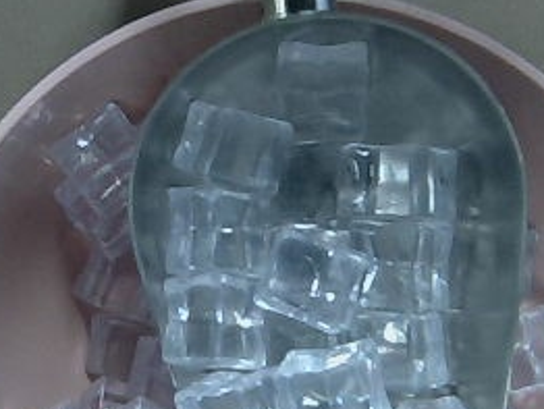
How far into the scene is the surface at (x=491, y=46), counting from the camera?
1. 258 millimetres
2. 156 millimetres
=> 1
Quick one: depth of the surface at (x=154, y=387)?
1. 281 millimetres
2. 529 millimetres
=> 1
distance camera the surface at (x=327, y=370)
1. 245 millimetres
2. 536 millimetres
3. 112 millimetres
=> 1
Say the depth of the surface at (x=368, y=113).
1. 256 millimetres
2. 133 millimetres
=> 1
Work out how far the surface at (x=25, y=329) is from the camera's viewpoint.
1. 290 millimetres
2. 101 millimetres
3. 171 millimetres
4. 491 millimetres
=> 1
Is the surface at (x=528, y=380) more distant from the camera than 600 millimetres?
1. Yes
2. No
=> 2
